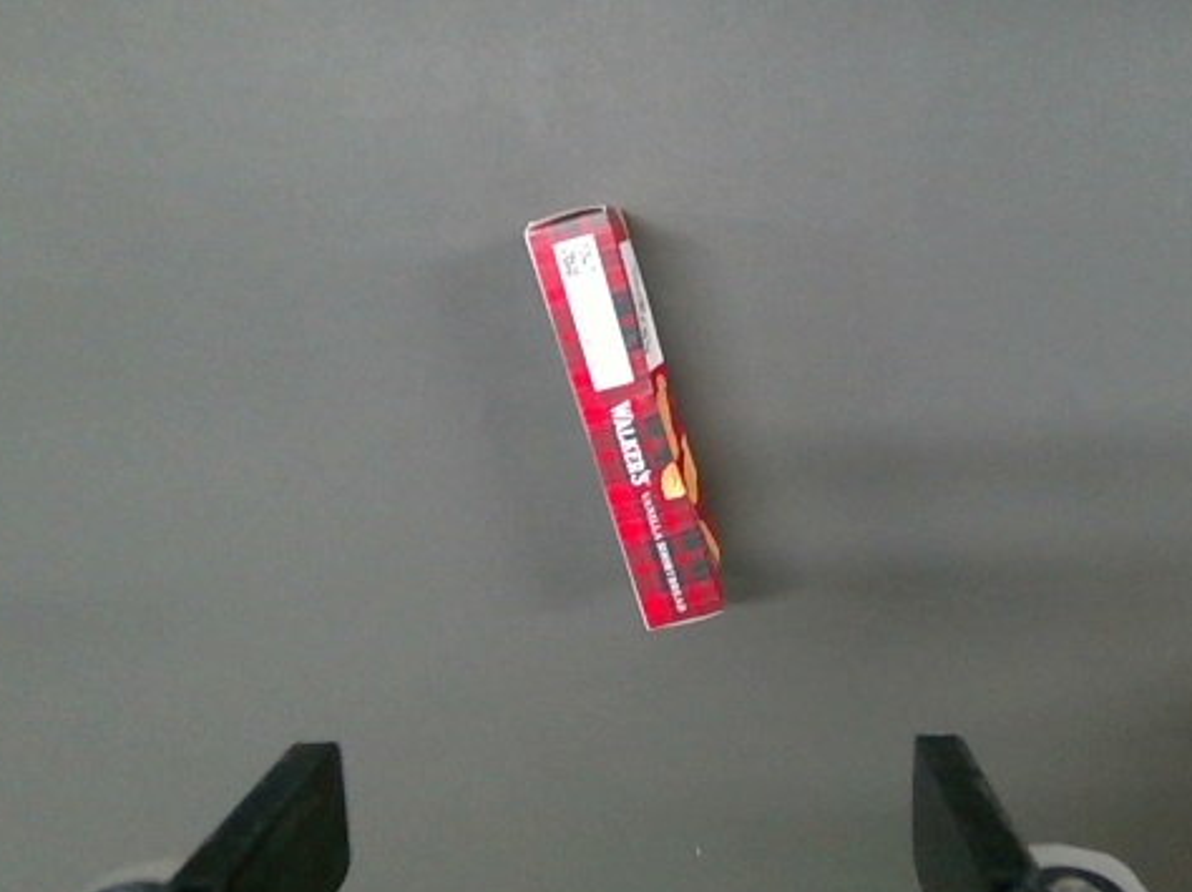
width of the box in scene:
43 millimetres
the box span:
216 millimetres
